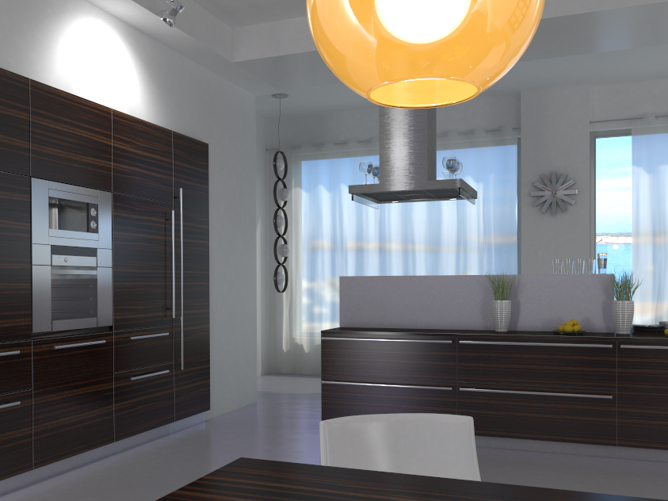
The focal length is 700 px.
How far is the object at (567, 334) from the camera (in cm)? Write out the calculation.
Edges: (552, 333), (585, 332)
Real size ≈ 25.2 cm
Size in pixels = √((585 − 552)² + (333 − 332)²) = 33 px
Depth = focal length × real size ÷ size in pixels = 700 × 25.2 ÷ 33 = 534.5 cm
